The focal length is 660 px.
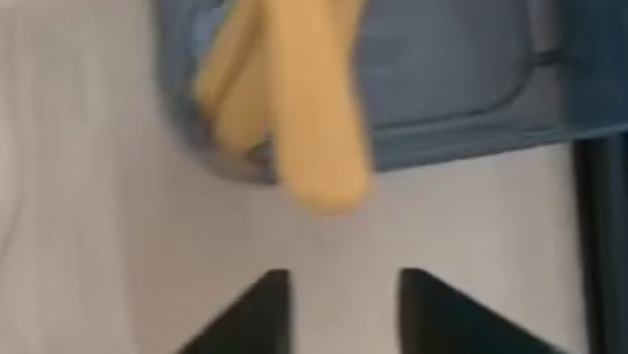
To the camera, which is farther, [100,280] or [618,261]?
[618,261]

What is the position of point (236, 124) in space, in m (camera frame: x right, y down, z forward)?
(-0.024, -0.016, 0.196)

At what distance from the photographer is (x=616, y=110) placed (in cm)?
22.5

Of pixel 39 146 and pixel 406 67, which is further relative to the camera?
pixel 406 67

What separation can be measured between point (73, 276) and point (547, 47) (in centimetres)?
18.1

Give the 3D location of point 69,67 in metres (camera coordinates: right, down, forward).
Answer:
(-0.080, -0.036, 0.209)

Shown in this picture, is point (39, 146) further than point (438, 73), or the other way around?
point (438, 73)

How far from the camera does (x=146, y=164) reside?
213 mm

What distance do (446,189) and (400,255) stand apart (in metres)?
0.03

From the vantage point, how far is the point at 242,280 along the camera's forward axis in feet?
0.72

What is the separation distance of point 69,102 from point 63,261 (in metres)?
0.05

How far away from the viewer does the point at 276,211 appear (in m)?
0.22

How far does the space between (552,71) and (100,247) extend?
0.550 feet

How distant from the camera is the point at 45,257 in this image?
8.11 inches

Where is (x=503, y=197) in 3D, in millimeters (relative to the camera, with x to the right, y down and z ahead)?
(67, 7, 237)

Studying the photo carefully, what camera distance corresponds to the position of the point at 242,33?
19.1 cm

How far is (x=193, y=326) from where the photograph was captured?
0.705 feet

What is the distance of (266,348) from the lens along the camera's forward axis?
0.07 metres

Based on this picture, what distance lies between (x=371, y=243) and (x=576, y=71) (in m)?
0.09

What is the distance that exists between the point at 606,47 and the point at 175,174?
15.2cm

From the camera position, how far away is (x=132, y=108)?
213mm
